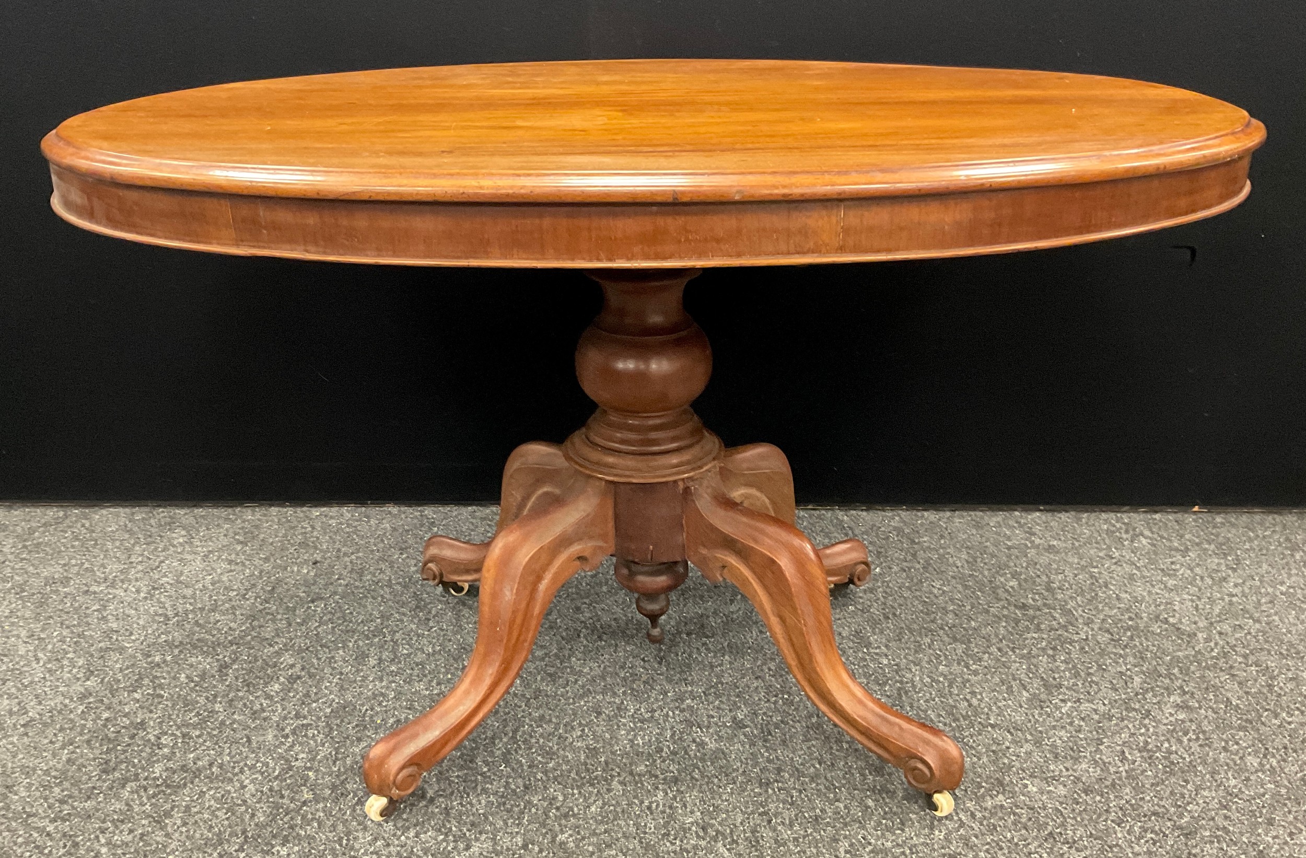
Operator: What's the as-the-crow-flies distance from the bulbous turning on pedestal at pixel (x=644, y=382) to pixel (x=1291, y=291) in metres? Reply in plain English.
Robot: Roughly 1.09 metres.
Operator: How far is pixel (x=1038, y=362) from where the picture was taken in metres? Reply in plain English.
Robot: That's 2.18 metres.
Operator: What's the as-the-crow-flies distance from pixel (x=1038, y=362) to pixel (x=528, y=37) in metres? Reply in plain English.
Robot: ~0.91 metres
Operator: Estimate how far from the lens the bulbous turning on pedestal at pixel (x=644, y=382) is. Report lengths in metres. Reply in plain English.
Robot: Looks like 1.62 metres.
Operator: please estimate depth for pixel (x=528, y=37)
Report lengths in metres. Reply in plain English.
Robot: Around 2.01 metres.
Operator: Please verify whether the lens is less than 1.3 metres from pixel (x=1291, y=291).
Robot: no
